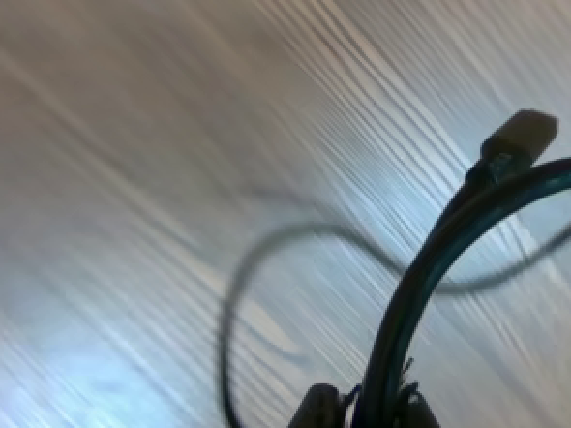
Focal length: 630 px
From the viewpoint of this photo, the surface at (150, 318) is 16.3 in away.
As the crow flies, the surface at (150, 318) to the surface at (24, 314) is 3.0 in.
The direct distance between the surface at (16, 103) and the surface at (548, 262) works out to 13.7 in.
